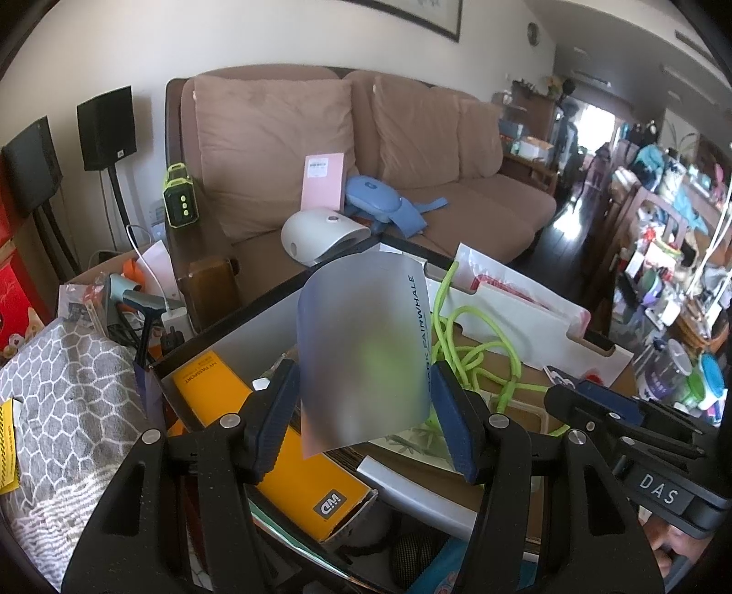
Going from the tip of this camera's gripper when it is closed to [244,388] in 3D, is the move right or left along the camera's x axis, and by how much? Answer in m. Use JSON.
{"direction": "left", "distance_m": 0.071}

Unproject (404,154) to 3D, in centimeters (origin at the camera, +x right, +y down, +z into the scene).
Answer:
(16.4, -56.5, 103.9)

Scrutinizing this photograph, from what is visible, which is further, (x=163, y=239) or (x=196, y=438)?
(x=163, y=239)

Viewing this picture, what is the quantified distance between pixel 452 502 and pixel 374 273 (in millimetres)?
112

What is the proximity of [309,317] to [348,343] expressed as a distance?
21mm

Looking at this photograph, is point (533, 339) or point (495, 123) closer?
point (533, 339)

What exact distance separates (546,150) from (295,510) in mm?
2688

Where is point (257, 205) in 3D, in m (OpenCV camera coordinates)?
(-0.281, -0.233, 0.686)

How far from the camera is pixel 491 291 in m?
0.223

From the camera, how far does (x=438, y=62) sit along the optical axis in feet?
4.061

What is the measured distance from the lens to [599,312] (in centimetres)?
108.8

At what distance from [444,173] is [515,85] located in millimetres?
1866

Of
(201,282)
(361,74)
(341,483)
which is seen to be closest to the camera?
(341,483)

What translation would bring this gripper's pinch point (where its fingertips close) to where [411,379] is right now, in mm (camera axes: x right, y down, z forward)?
(17, -4, -33)

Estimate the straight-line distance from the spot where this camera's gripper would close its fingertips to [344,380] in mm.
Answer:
39

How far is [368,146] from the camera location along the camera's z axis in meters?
0.980

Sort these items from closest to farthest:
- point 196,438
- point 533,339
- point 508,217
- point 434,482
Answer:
point 196,438, point 434,482, point 533,339, point 508,217

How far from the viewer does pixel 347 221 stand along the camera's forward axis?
61.4cm

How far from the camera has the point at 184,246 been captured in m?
0.384

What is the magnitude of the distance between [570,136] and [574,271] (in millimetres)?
2067

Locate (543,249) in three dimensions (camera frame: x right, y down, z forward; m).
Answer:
(1.389, -0.343, 1.852)

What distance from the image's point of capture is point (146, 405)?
8.29 inches

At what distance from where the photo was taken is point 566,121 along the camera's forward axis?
2164 millimetres

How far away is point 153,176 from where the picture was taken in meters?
0.727

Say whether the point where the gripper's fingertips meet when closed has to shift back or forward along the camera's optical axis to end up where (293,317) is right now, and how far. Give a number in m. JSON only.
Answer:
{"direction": "forward", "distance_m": 0.115}

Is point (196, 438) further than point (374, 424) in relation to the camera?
No

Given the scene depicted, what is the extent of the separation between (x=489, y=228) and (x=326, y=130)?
0.645 m
